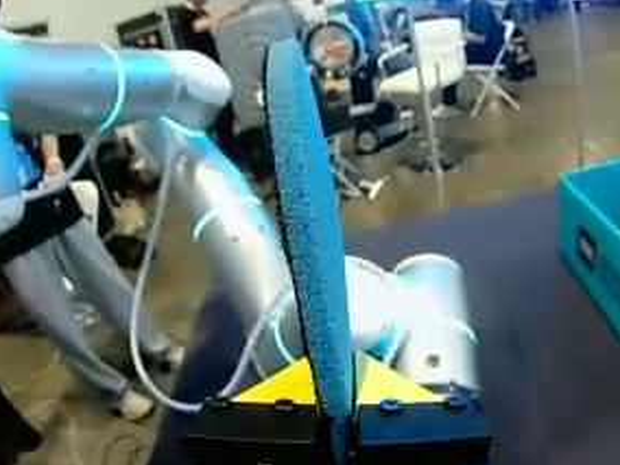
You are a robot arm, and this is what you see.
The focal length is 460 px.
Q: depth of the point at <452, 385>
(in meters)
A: 0.415 meters
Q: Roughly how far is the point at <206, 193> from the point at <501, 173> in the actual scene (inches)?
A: 98.1 inches
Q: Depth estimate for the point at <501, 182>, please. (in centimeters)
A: 257.2 centimeters
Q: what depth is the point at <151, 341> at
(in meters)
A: 1.849 meters
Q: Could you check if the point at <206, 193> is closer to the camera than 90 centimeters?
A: Yes
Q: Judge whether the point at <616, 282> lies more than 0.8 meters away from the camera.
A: No
